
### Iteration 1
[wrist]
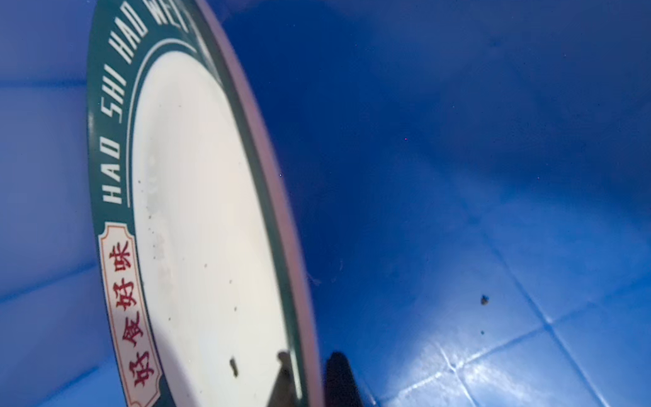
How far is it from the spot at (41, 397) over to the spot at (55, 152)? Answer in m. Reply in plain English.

Close to 0.123m.

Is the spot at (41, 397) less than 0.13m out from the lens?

No

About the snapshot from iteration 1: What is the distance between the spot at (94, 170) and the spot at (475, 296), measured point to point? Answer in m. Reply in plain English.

Straight line: 0.186m.


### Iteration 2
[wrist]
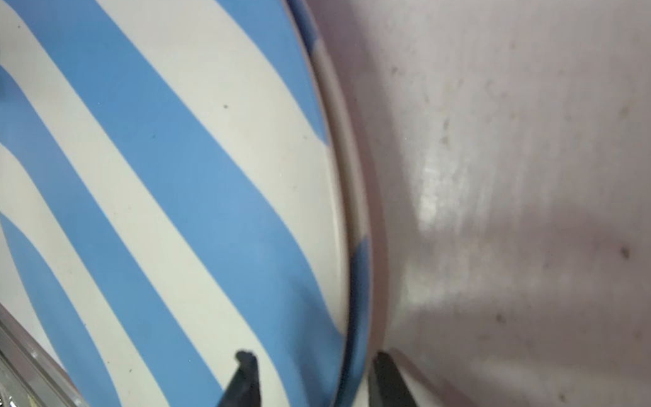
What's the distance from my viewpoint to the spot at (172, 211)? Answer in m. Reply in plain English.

Depth: 0.123m.

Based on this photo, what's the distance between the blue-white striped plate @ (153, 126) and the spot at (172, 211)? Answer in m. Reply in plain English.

About 0.023m, straight-line.

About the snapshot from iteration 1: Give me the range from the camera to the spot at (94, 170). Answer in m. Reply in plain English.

Approximately 0.213m.

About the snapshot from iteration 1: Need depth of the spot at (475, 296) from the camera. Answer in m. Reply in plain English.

Roughly 0.144m from the viewpoint.

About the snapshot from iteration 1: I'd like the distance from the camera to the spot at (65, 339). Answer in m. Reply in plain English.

0.240m, roughly.

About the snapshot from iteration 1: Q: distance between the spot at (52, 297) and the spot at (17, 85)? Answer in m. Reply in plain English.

Approximately 0.105m.

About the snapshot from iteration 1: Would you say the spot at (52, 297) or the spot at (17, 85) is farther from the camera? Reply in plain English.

The spot at (52, 297) is the farther one.

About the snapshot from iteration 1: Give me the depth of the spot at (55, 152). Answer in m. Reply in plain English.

0.211m.

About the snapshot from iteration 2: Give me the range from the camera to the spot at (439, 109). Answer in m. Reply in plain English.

The depth is 0.080m.

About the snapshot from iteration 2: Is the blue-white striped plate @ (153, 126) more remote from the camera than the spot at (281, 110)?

Yes

